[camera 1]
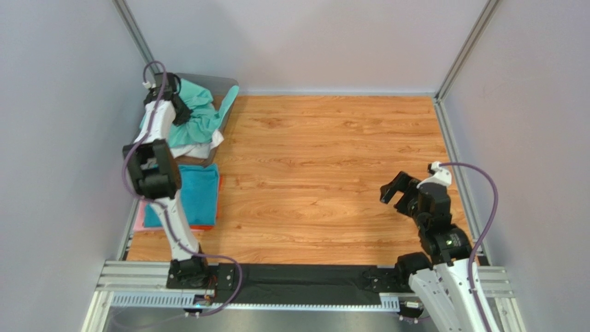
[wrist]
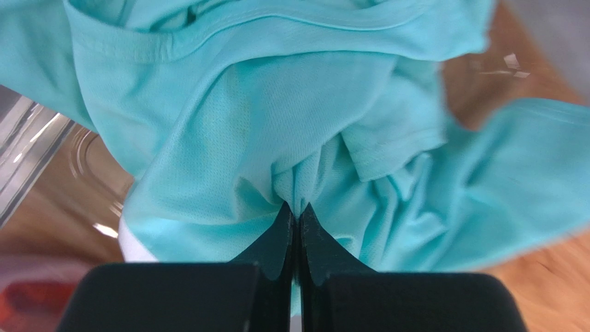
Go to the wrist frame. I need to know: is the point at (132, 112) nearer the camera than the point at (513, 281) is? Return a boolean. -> True
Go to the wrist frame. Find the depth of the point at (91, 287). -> 3.2 cm
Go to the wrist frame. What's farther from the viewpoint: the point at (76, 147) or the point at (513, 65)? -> The point at (513, 65)
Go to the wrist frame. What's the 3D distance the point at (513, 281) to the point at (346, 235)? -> 26.4 cm
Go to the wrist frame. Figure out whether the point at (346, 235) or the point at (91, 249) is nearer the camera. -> The point at (346, 235)
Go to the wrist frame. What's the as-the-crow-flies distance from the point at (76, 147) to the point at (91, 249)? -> 8.0 cm
